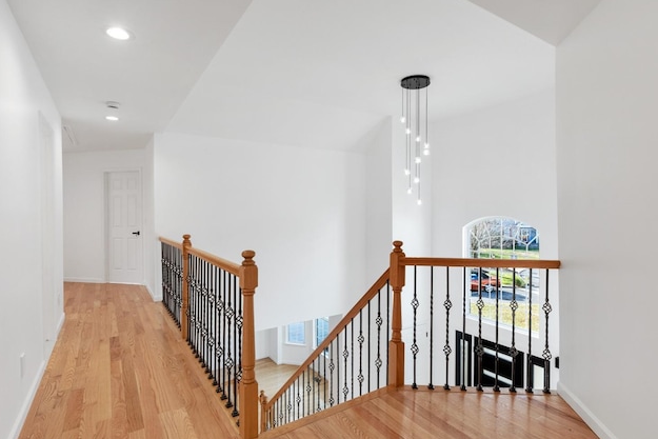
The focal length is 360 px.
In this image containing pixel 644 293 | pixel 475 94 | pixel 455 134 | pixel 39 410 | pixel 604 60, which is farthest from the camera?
pixel 455 134

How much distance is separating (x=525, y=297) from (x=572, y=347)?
3144mm

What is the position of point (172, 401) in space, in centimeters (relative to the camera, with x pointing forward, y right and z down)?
(233, -103, 119)

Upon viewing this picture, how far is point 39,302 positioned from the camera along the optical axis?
264 cm

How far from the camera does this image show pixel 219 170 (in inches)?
217

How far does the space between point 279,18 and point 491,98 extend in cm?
327

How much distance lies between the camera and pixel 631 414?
1.70 m

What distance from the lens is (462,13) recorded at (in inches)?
112

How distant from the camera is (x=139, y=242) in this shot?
6.26 metres

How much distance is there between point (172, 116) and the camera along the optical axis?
4.24 metres

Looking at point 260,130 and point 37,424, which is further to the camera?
point 260,130

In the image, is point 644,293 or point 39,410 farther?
point 39,410

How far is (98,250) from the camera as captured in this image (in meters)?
6.32

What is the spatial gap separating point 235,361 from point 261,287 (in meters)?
3.50

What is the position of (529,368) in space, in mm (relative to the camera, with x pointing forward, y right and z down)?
(2390, 1345, 1005)

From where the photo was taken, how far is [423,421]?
7.03ft

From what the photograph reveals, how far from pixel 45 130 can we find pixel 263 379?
703cm

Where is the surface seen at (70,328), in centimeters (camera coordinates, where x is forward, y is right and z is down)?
(374, -272, 115)

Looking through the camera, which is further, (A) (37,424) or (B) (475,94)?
(B) (475,94)

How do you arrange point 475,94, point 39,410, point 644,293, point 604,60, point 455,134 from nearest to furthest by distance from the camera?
point 644,293 → point 604,60 → point 39,410 → point 475,94 → point 455,134

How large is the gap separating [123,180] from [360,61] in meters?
4.85

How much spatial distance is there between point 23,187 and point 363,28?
9.11 ft

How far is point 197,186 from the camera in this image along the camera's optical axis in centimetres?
532
